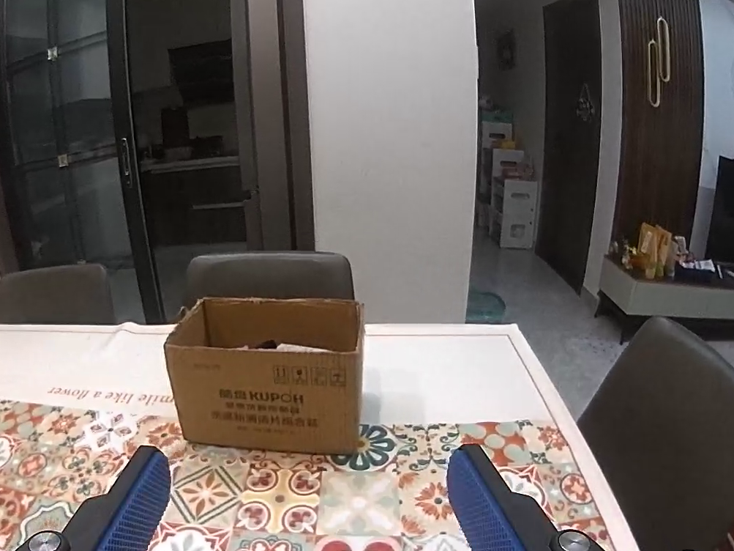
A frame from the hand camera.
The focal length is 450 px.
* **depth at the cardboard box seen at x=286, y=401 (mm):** 521
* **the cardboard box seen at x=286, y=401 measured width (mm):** 231
